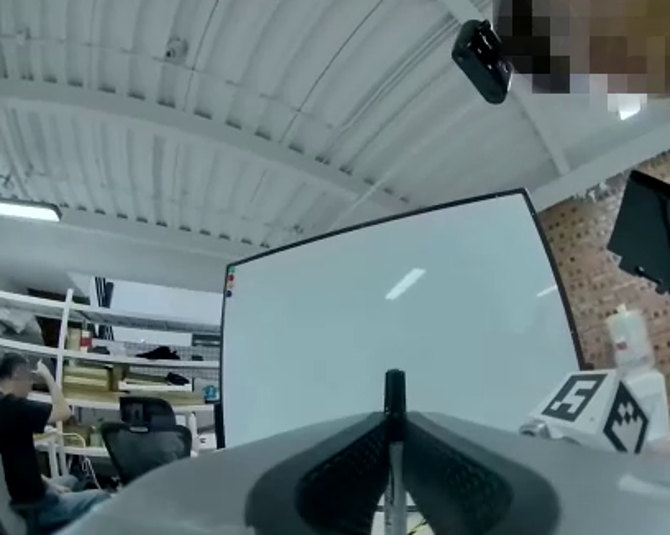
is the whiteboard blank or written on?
It looks blank, with just some light reflections on it.
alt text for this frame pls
Wide-angle gripper view of a large whiteboard in a workshop, with a person seated near shelves on the left.
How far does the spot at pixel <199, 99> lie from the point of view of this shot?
about 1.46 m
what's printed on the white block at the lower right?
It has black-and-white square fiducial-style patterns on its faces.
